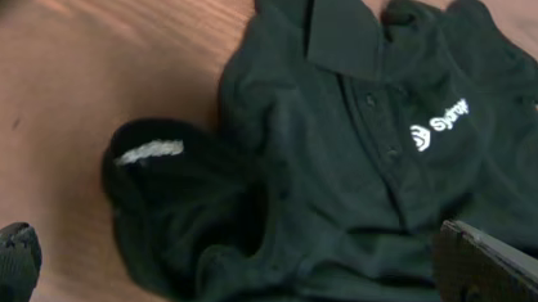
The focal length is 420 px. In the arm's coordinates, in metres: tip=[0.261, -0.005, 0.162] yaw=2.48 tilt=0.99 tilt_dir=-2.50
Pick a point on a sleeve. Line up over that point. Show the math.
Sleeve: at (160, 162)
Where the gripper would land: (119, 285)
Gap right in the image ≈ 0.014 m
Gap up in the image ≈ 0.072 m
Image right, in the arm's axes = (cos(yaw), sin(yaw)) = (cos(2.48), sin(2.48)) = (-0.789, 0.614)
Image up, in the arm's axes = (-sin(yaw), cos(yaw)) = (-0.614, -0.789)
Move = gap right * image right + gap up * image up = 0.014 * (-0.789, 0.614) + 0.072 * (-0.614, -0.789) = (-0.055, -0.048) m
Goal = tip + move = (0.261, -0.005) + (-0.055, -0.048) = (0.206, -0.053) m
Distance to move = sqrt((-0.055)^2 + (-0.048)^2) = 0.073 m
Lined up before moving (within 0.02 m)? 0.073 >= 0.02, so no
